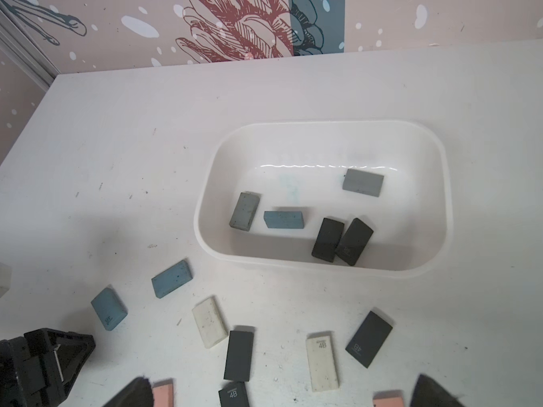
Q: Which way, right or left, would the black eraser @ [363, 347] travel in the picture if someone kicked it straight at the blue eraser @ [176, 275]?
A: Left.
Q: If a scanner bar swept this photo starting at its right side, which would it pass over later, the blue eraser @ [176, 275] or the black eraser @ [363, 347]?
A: The blue eraser.
